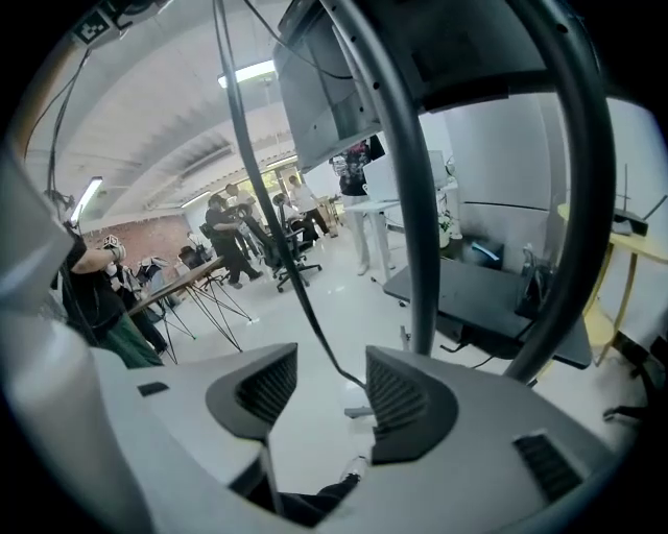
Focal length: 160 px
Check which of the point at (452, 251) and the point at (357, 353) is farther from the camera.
point at (357, 353)
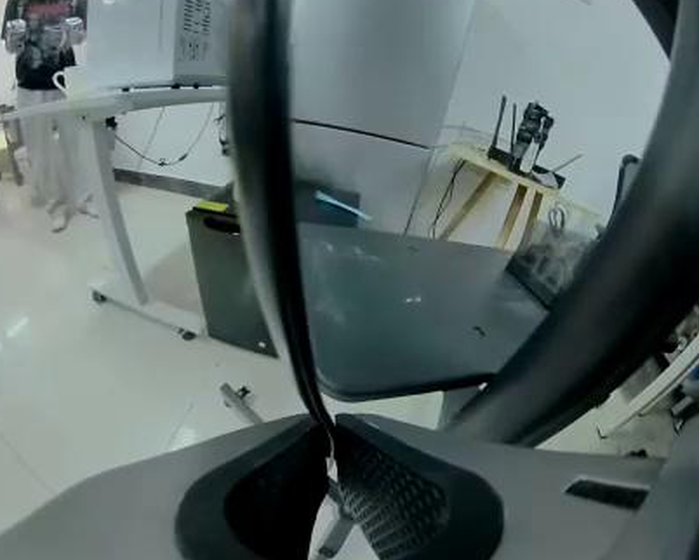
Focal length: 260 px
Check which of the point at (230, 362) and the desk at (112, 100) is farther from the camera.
point at (230, 362)
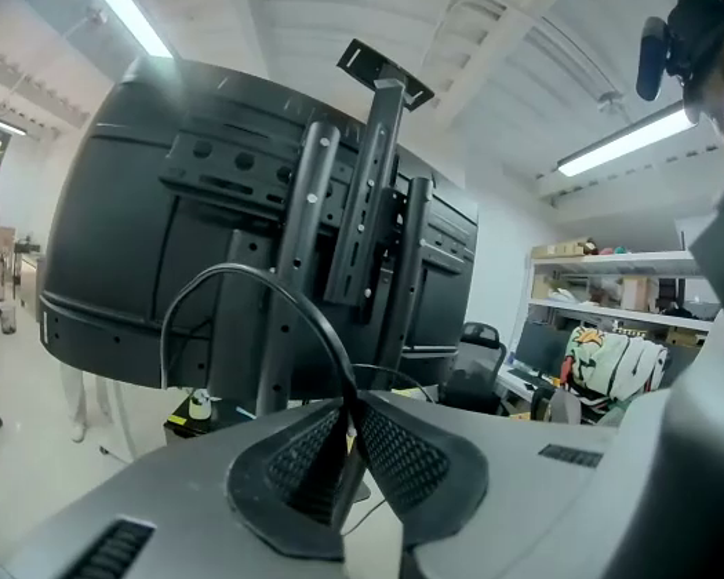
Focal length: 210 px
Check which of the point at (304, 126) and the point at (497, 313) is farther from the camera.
point at (497, 313)
